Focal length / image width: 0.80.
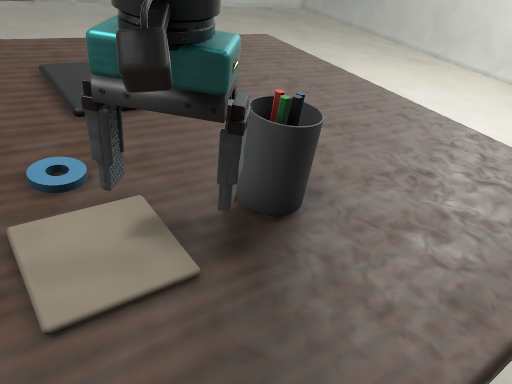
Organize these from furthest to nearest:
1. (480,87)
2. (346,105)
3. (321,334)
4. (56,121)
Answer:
(480,87)
(346,105)
(56,121)
(321,334)

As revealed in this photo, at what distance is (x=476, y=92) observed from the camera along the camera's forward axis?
373.0 centimetres

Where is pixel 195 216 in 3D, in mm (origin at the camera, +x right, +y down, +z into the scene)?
(-64, 26, 437)

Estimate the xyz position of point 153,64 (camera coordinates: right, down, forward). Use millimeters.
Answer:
(-48, -60, 192)

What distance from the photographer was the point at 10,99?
23.64 inches

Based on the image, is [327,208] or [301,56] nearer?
[327,208]

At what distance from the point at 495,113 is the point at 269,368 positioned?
363.6cm

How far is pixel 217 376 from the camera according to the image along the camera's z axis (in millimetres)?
290

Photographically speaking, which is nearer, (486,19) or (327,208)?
(327,208)

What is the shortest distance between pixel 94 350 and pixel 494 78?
4889 millimetres

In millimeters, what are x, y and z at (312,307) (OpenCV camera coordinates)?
(49, 100, 356)

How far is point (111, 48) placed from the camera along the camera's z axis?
0.871 ft

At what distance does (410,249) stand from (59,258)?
34.7cm

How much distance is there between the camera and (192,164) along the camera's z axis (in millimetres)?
524

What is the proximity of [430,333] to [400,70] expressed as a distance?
4050 mm

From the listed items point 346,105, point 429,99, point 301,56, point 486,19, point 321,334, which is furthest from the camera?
point 486,19

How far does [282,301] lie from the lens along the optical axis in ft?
1.170

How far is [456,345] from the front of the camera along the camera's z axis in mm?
345

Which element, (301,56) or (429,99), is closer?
(301,56)

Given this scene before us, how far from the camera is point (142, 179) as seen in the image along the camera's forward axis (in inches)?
18.89

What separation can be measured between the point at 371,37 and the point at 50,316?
5.437m

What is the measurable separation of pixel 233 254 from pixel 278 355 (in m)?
0.113

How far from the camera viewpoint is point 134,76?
7.67 inches
